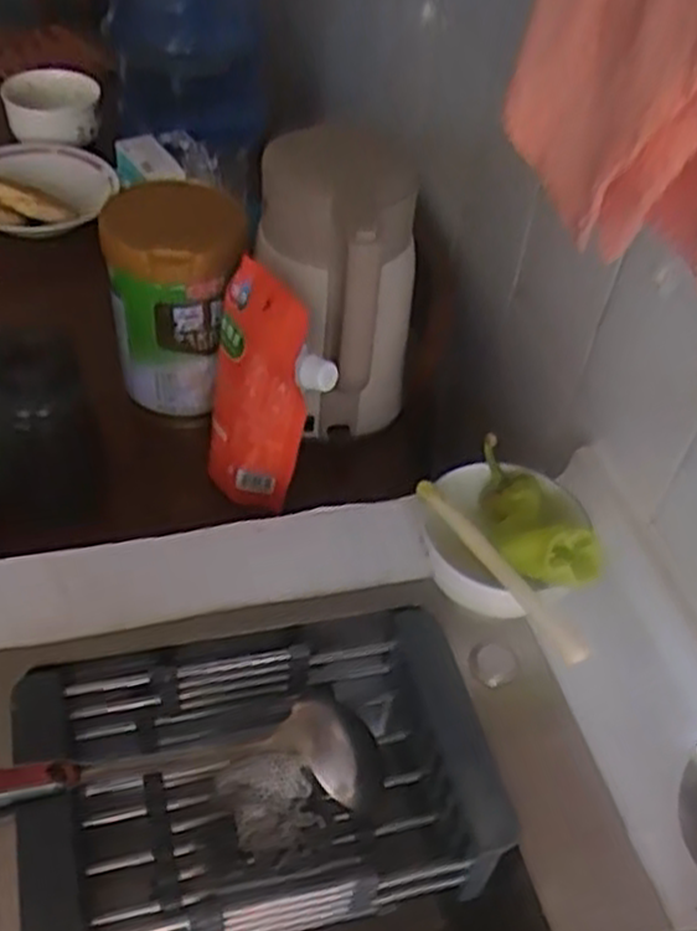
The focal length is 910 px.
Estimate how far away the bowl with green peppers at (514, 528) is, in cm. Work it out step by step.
Edge pixels: (456, 468), (566, 591)
Actual size ≈ 12.7 cm
Apparent size = √((566 − 456)² + (591 − 468)²) = 165 px
Depth = focal length × actual size / apparent size = 910 × 12.7 / 165 = 70.0 cm
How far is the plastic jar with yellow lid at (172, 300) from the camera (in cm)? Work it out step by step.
Edge pixels: (172, 181), (172, 418)
Actual size ≈ 22.8 cm
Apparent size = 418 − 181 = 237 px
Depth = focal length × actual size / apparent size = 910 × 22.8 / 237 = 87.5 cm
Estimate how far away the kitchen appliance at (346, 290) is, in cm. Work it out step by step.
Edge pixels: (333, 122), (325, 436)
Actual size ≈ 29.3 cm
Apparent size = √((333 − 325)² + (436 − 122)²) = 314 px
Depth = focal length × actual size / apparent size = 910 × 29.3 / 314 = 84.9 cm
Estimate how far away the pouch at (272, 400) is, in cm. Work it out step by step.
Edge pixels: (272, 273), (248, 508)
Actual size ≈ 19.9 cm
Apparent size = √((272 − 248)² + (508 − 273)²) = 236 px
Depth = focal length × actual size / apparent size = 910 × 19.9 / 236 = 76.7 cm
